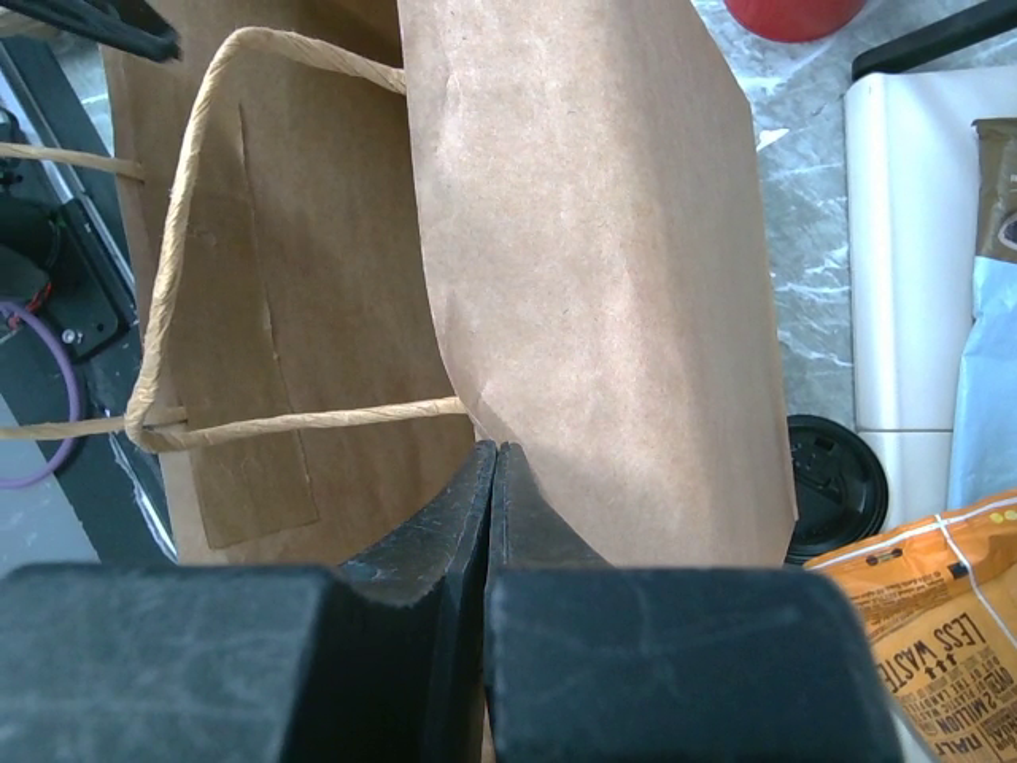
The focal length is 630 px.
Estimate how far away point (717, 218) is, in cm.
20.7
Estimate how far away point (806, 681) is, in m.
0.030
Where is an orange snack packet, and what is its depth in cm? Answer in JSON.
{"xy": [930, 584], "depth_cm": 33.7}
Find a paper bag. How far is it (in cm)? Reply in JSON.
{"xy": [601, 329], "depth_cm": 15.0}
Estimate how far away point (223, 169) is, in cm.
20.5
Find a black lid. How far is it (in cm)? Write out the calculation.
Pixel: (842, 491)
Edge pixels: (836, 546), (839, 424)
Size in the image = √((839 - 836)² + (546 - 424)²) = 122 px
Physical size ≈ 7.4 cm
Depth = focal length × physical size / size in the image = 630 × 7.4 / 122 = 38.2 cm
